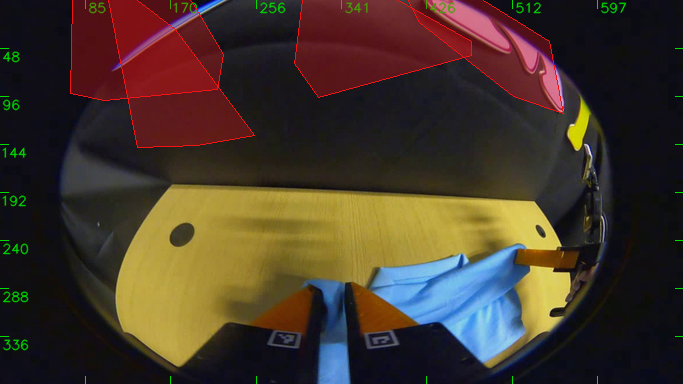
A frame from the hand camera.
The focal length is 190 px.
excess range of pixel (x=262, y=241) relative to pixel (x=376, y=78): 9.5 cm
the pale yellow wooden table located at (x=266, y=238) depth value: 23.6 cm
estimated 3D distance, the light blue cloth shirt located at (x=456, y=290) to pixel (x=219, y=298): 30.7 cm
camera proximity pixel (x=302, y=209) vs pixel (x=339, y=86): pixel (x=339, y=86)
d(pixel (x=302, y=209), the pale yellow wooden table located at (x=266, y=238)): 7.8 cm
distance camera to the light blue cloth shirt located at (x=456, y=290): 17.4 cm
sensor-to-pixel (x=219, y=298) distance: 15.3 cm
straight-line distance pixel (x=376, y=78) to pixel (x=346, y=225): 21.7 cm
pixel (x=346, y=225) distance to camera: 26.5 cm
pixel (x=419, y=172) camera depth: 26.4 cm
